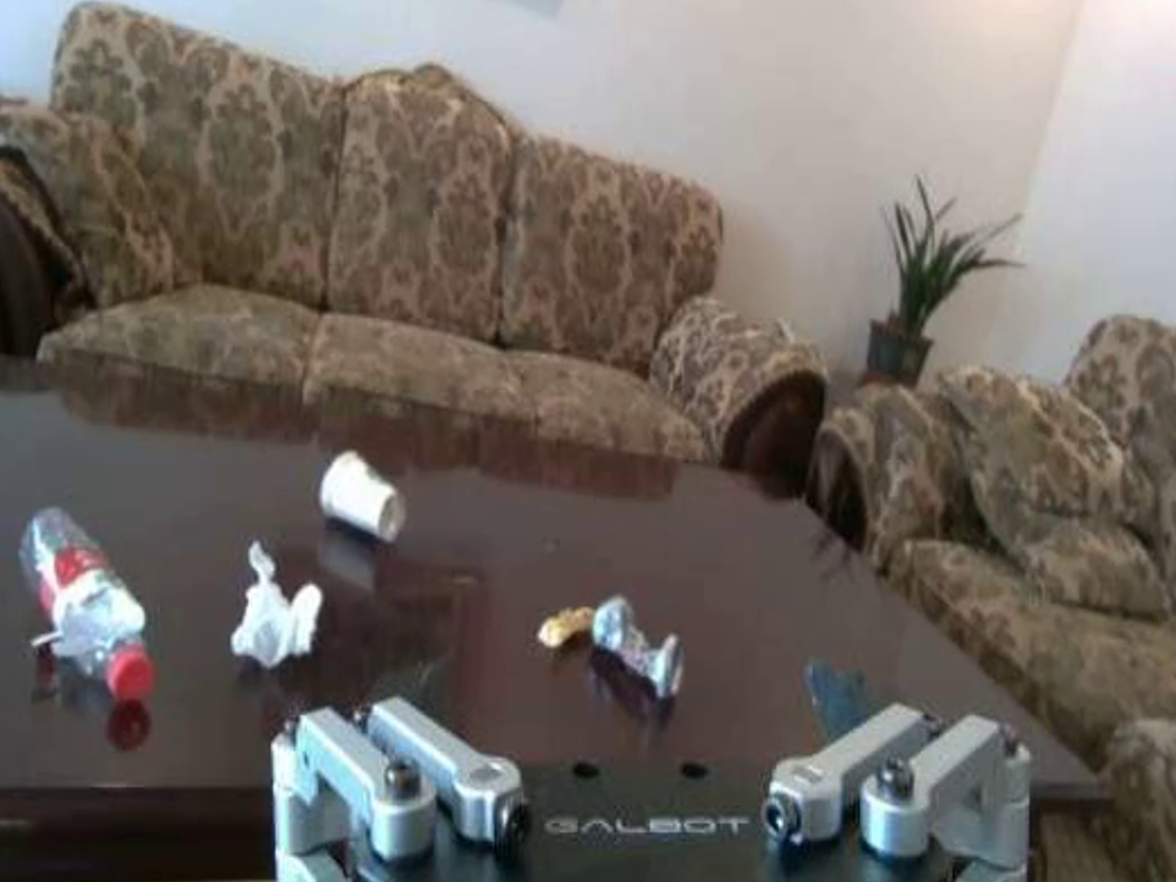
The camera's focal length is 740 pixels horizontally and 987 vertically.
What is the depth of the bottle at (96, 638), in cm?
68.5
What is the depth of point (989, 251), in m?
3.309
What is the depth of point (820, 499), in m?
2.117
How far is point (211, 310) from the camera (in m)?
1.847
